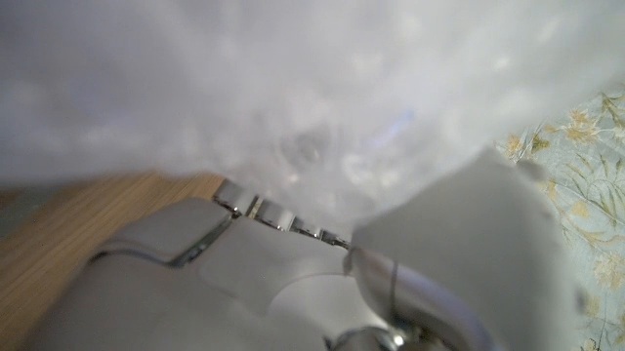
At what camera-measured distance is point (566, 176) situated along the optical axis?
519 millimetres

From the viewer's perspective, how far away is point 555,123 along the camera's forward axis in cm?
55.0

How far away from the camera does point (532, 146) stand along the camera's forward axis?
0.53 meters

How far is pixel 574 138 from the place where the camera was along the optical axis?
545 millimetres

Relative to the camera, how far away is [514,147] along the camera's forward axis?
1.721ft

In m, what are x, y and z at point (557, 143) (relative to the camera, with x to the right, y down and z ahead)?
(0.597, -0.090, 0.538)

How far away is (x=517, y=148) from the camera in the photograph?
1.725ft

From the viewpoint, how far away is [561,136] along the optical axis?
1.783 ft

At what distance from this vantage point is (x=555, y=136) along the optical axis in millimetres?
543

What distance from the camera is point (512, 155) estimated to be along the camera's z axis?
51.8 cm
